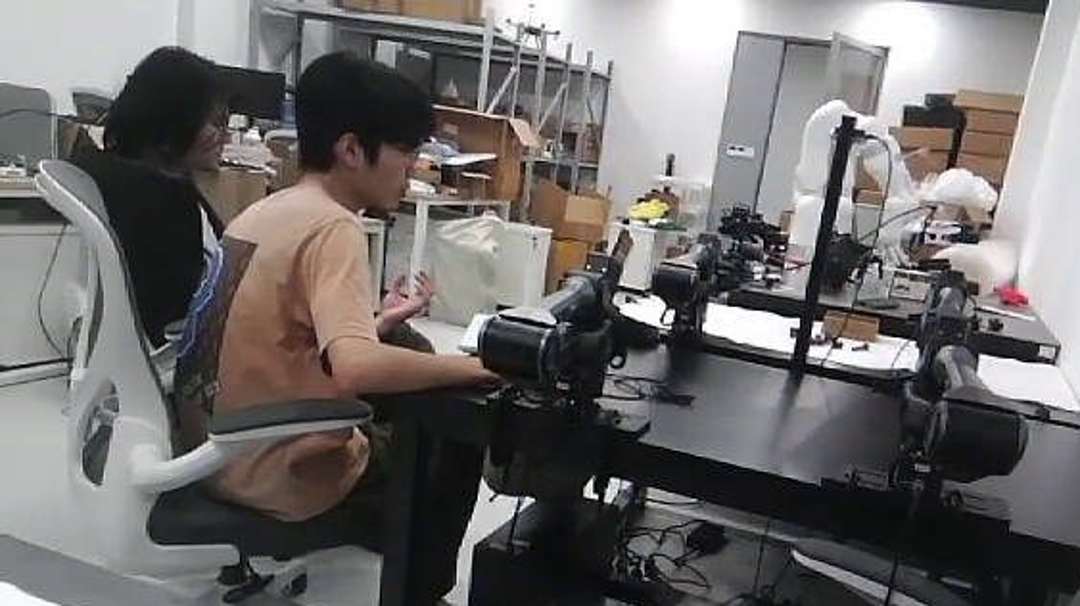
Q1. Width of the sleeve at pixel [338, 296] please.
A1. approximately 0.10 metres

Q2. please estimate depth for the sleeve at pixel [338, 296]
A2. approximately 1.50 metres

